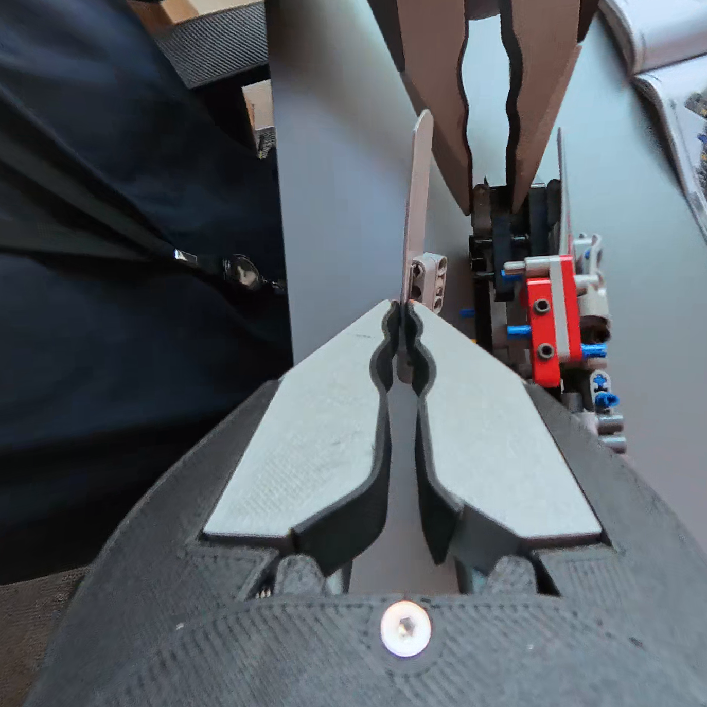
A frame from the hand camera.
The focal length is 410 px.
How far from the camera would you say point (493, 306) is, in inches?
7.2 in

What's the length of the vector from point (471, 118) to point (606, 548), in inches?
11.2 in

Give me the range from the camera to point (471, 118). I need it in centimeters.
26.7 cm

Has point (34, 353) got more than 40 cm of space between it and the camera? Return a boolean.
False

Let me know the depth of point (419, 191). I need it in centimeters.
14.2 cm

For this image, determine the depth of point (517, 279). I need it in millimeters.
171 mm

